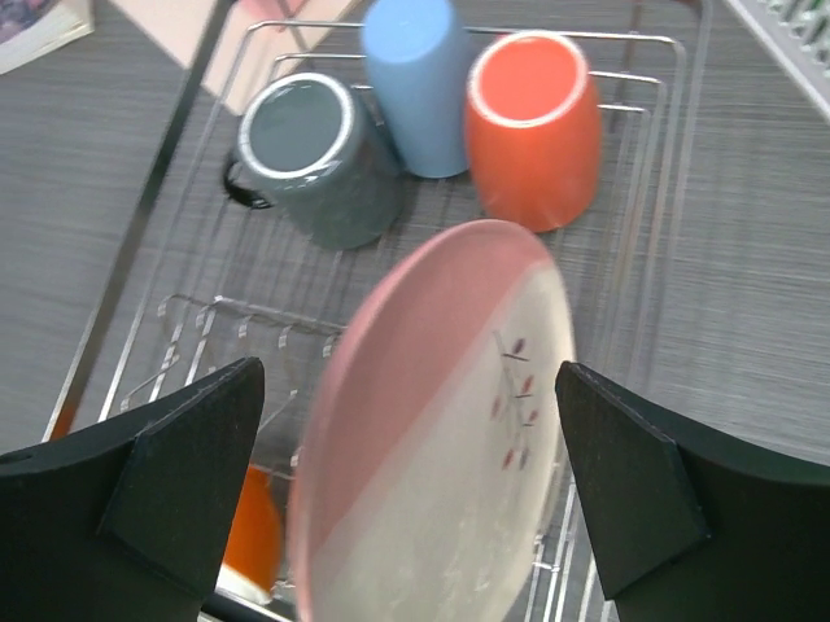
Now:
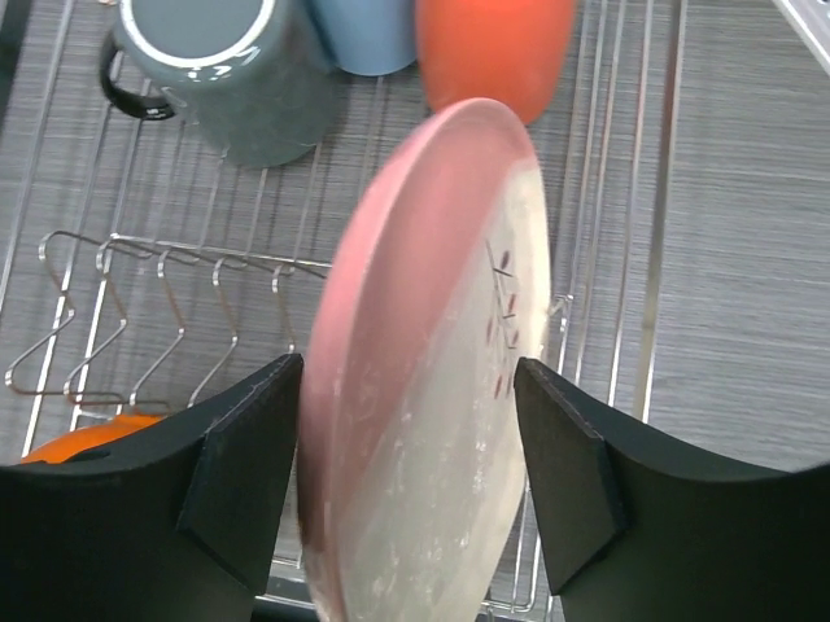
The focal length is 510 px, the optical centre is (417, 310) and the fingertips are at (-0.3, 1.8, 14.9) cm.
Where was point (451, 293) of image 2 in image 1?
[451, 373]
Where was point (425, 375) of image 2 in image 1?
[420, 438]
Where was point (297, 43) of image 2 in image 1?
[367, 157]
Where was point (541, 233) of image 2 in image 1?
[564, 323]
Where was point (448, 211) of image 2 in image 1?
[452, 307]
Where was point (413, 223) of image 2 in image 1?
[409, 314]
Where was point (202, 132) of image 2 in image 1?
[293, 221]
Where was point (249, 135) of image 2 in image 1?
[328, 225]
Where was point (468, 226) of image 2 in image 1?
[473, 318]
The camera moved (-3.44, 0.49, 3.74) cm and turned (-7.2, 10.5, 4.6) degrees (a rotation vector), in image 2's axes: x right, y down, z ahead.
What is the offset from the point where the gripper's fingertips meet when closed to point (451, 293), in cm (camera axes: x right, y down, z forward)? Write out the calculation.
Match in image 1: (451, 373)
Lens distortion: small
With the camera's turn undone = (451, 373) rotated by (7.2, -10.5, -4.6) degrees = (360, 309)
Parallax in x = 360 - 451 = -91 px
Pixels from centre = 360 - 417 = -57 px
Depth = (focal length · move right - pixels from centre · move ahead) / parallax = (510 · (-3.44) - (-57) · 3.74) / (-91) = (-1754.4 - (-213.18)) / (-91) = -1541.22 / (-91) = 16.9 cm
Right of the camera = (x - centre x) · depth / focal length = (451 - 417) · 16.9 / 510 = 1.1 cm
Down from the camera = (y - centre y) · depth / focal length = (293 - 310) · 16.9 / 510 = -0.6 cm
From the fingertips = (right, down, depth) - fingertips = (1.1, -0.6, 16.9) - (-0.3, 1.8, 14.9) = (1.4, -2.4, 2.0) cm
Between the fingers? no
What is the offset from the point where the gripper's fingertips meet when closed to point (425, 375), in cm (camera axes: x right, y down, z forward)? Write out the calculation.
Match in image 1: (420, 438)
Lens distortion: small
With the camera's turn undone = (420, 438) rotated by (7.2, -10.5, -4.6) degrees = (334, 376)
Parallax in x = 334 - 425 = -91 px
Pixels from centre = 334 - 417 = -83 px
Depth = (focal length · move right - pixels from centre · move ahead) / parallax = (510 · (-3.44) - (-83) · 3.74) / (-91) = (-1754.4 - (-310.42)) / (-91) = -1443.98 / (-91) = 15.9 cm
Right of the camera = (x - centre x) · depth / focal length = (425 - 417) · 15.9 / 510 = 0.2 cm
Down from the camera = (y - centre y) · depth / focal length = (375 - 310) · 15.9 / 510 = 2.0 cm
From the fingertips = (right, down, depth) - fingertips = (0.2, 2.0, 15.9) - (-0.3, 1.8, 14.9) = (0.5, 0.2, 1.0) cm
Between the fingers? yes
